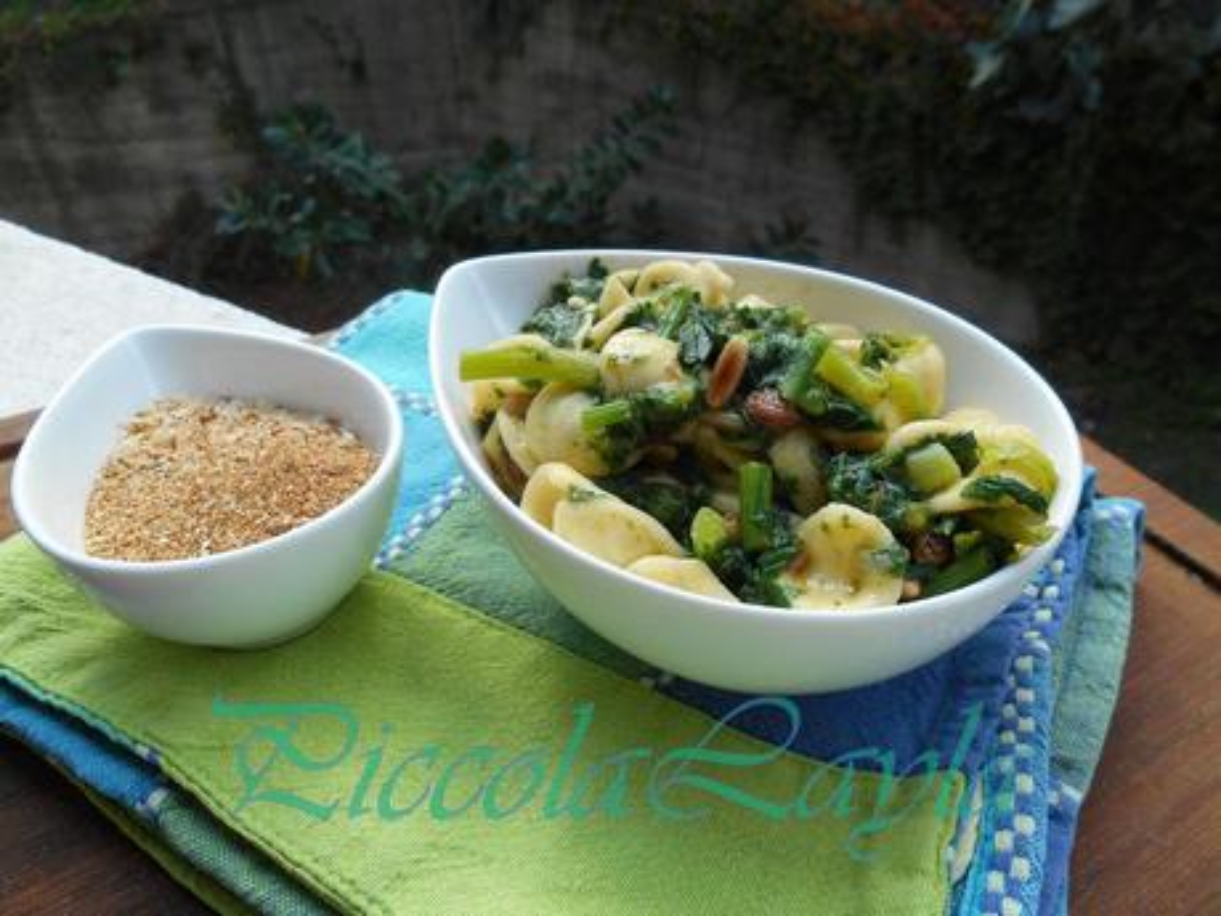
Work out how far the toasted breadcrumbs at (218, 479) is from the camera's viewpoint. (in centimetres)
49.6 cm
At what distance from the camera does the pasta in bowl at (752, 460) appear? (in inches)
18.6 in
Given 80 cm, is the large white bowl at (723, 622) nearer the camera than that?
yep
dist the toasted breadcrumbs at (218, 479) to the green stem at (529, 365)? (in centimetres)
9.2 cm
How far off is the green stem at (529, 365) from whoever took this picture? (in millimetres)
485 mm
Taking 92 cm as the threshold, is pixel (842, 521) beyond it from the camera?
nope
